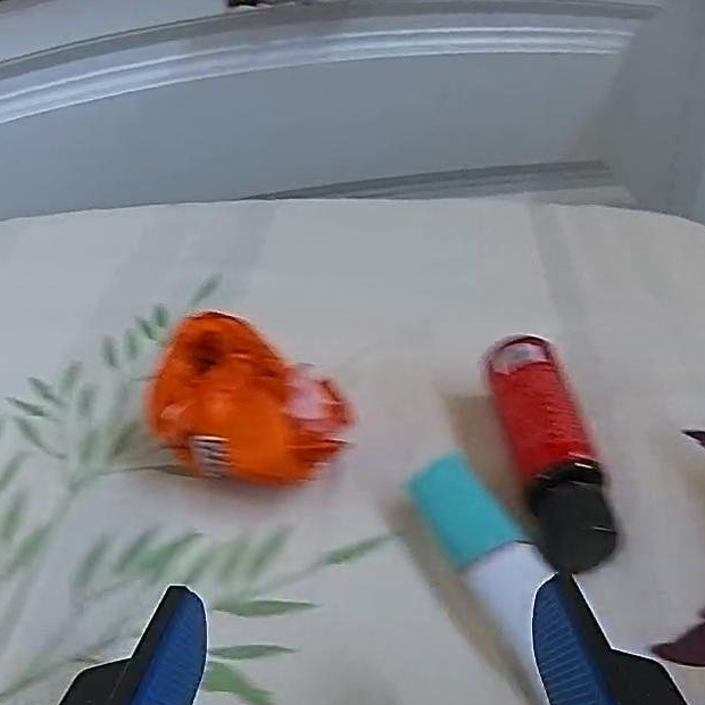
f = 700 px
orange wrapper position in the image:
(x=246, y=413)
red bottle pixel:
(x=547, y=436)
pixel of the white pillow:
no white pillow in view
